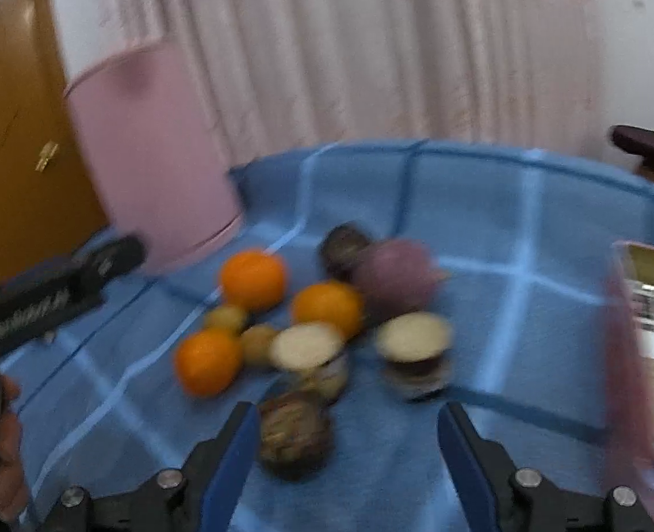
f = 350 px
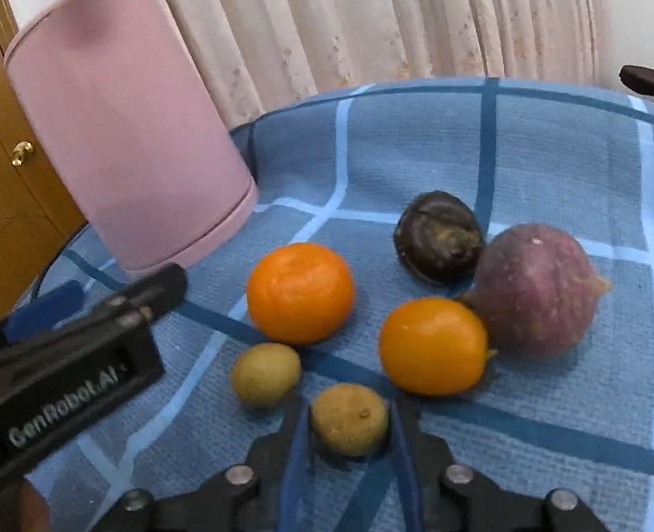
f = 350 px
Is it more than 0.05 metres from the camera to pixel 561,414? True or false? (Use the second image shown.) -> true
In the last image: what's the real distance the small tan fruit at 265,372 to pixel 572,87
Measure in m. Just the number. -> 0.251
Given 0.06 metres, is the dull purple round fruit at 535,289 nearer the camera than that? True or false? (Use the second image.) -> false
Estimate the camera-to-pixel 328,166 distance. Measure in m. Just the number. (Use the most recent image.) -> 0.259
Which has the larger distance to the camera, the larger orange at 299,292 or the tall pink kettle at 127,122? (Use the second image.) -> tall pink kettle
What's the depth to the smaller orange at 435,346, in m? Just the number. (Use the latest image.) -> 0.106
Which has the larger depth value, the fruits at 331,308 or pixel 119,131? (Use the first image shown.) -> pixel 119,131
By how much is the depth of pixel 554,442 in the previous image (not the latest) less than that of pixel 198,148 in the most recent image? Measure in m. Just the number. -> 0.109
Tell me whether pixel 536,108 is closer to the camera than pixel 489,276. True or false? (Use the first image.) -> false
